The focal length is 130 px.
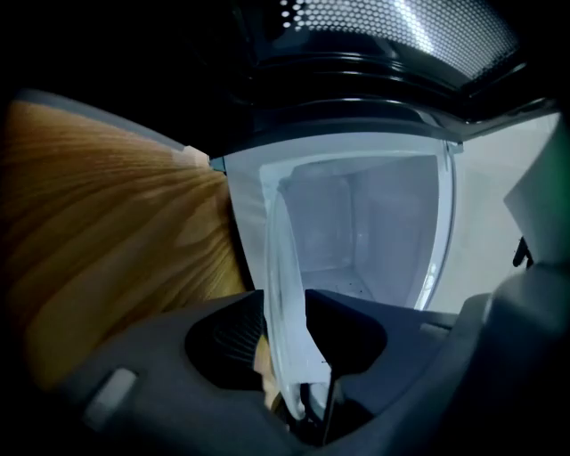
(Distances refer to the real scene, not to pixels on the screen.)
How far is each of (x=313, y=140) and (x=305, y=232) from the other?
28.2 centimetres

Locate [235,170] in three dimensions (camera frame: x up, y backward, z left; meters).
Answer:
(0.041, -0.095, 0.038)

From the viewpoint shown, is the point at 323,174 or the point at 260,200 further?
the point at 323,174

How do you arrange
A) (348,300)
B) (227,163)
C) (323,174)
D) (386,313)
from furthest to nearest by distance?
(323,174)
(227,163)
(348,300)
(386,313)

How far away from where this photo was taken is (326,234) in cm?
35.7

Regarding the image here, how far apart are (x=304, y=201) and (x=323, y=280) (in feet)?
0.72

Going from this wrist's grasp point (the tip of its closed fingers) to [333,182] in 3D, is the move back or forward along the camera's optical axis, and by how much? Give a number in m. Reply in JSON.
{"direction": "forward", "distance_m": 0.216}

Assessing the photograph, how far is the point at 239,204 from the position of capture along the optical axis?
102 millimetres

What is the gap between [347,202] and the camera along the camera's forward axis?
1.105ft

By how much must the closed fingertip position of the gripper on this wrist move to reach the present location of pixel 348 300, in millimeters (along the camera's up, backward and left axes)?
(10, 43, -28)

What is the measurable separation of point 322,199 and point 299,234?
112 millimetres

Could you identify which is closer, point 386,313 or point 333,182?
point 386,313

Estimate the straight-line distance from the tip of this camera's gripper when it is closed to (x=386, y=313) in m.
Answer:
0.07

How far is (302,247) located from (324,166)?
21.7 cm

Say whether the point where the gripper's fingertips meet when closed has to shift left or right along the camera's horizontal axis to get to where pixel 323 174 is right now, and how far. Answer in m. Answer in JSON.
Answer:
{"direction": "right", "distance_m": 0.087}

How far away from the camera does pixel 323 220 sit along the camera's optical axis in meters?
0.35

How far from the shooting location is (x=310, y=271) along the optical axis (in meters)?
0.38

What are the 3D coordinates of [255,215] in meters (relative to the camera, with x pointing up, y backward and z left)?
(0.008, -0.108, 0.025)

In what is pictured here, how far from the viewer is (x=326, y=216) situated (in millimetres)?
346

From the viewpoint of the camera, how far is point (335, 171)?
311 mm

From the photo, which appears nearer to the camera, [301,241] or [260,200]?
[260,200]

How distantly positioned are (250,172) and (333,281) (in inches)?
13.45

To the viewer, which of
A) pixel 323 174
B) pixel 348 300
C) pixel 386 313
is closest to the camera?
pixel 386 313

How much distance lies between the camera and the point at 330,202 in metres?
0.34

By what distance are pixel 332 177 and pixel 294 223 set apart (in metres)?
0.15

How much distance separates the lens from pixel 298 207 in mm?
342

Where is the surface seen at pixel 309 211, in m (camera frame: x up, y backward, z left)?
(0.034, -0.344, -0.062)
